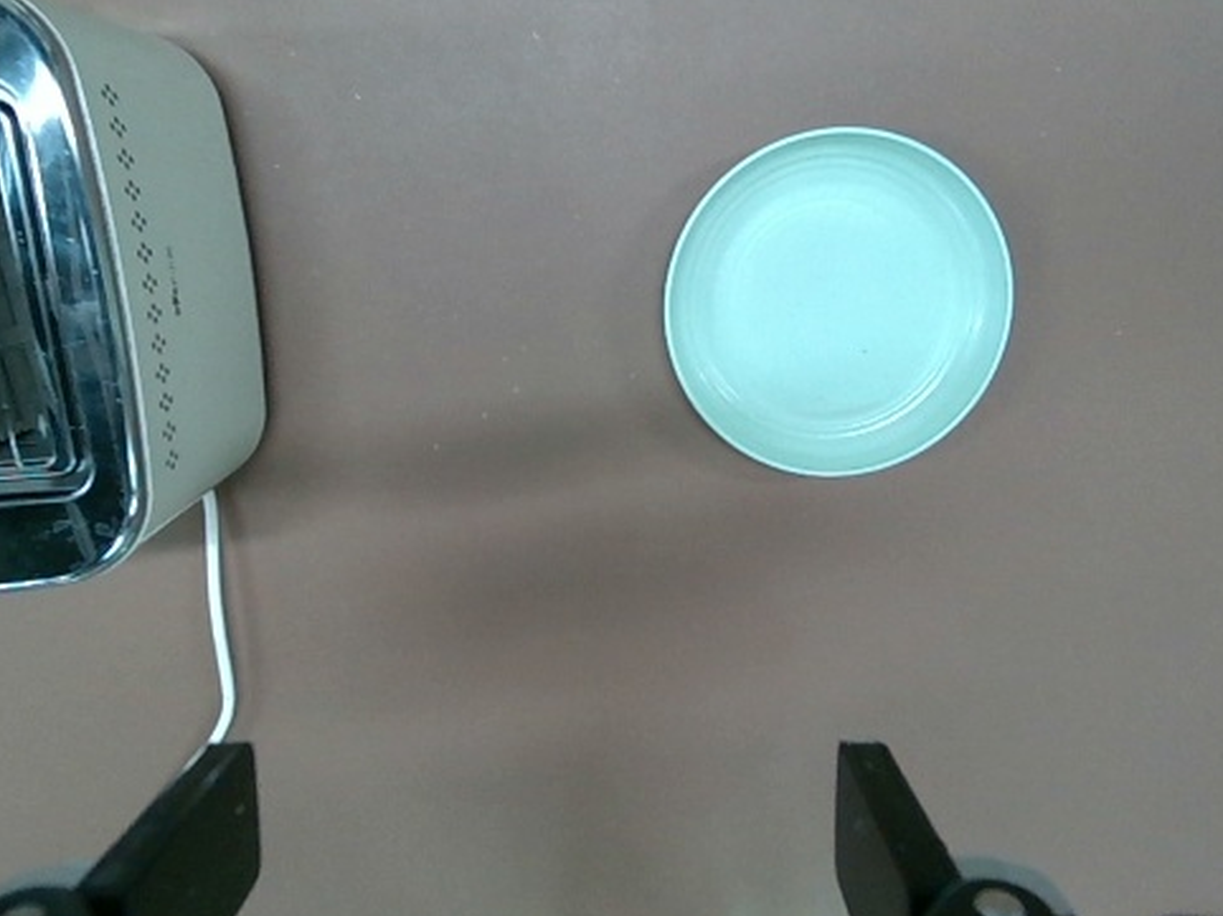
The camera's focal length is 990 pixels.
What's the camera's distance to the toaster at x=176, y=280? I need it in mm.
about 451 mm
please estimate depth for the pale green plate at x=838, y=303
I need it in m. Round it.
about 0.58 m
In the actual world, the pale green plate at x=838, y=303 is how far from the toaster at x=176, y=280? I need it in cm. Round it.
about 36 cm
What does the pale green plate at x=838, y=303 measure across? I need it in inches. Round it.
about 8 in
